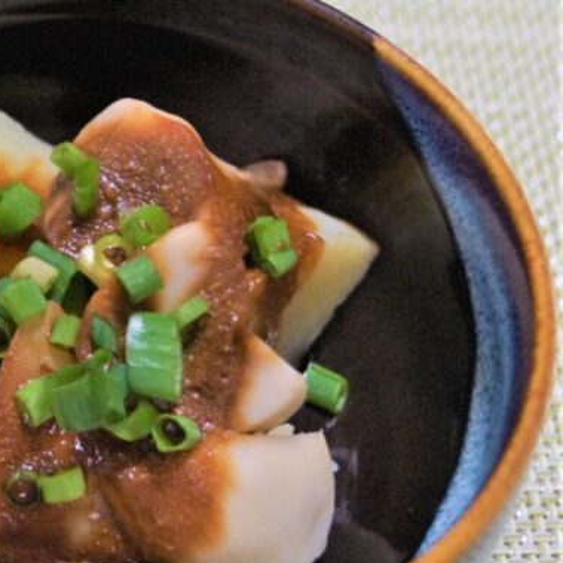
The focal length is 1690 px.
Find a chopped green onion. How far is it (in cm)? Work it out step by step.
Position in the image: (155, 355)
Edge pixels: (147, 312), (161, 398)
Apparent size = √((161 − 147)² + (398 − 312)²) = 87 px
Actual size ≈ 1.3 cm
Depth = focal length × actual size ÷ apparent size = 1690 × 1.3 ÷ 87 = 25.3 cm
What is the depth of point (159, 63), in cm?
29.1
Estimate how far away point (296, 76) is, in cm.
28.4
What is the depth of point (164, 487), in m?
0.243
